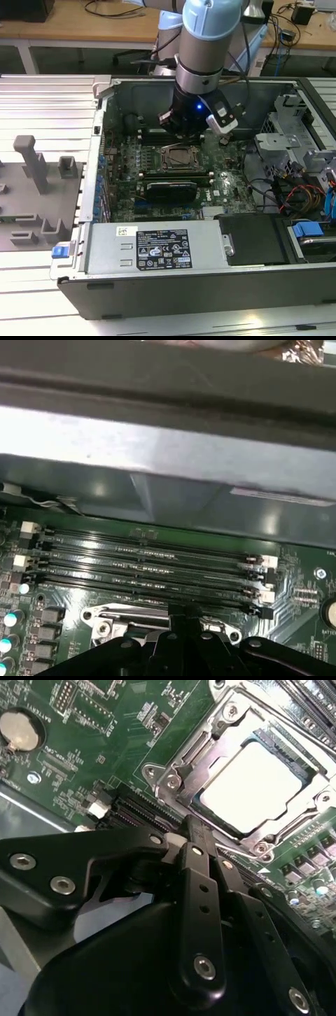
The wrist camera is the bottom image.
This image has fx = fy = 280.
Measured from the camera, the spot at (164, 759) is 15.1 centimeters away.
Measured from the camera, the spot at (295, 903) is 20.7 centimeters away.
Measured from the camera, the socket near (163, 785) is 15.6 centimeters away.
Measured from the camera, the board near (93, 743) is 15.0 centimeters away.
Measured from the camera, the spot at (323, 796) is 14.9 centimeters away.
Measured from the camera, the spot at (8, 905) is 6.9 centimeters away.
